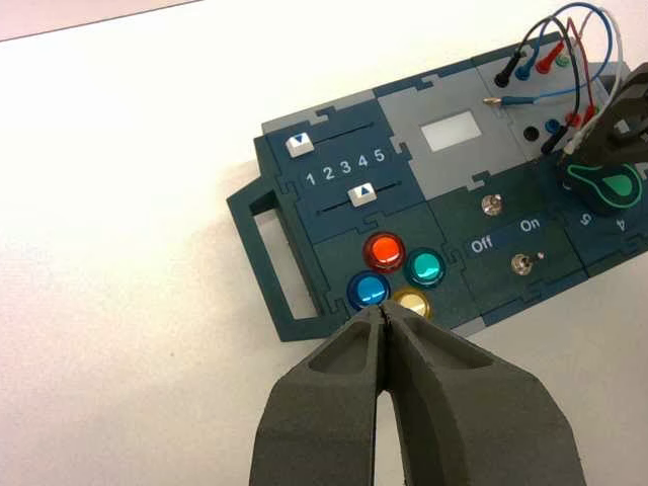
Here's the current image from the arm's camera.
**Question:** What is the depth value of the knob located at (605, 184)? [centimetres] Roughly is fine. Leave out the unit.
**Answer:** 34

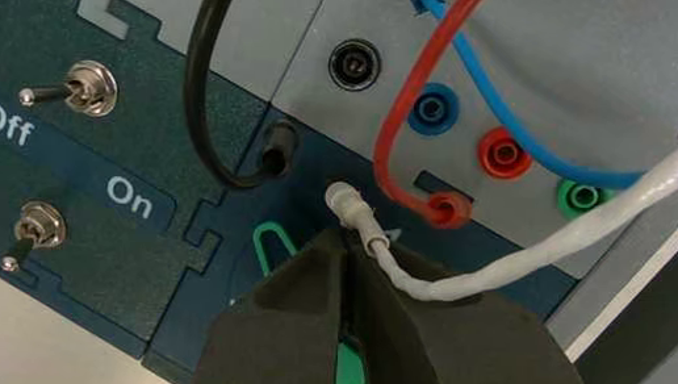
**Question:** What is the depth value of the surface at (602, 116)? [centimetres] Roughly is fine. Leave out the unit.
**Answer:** 14

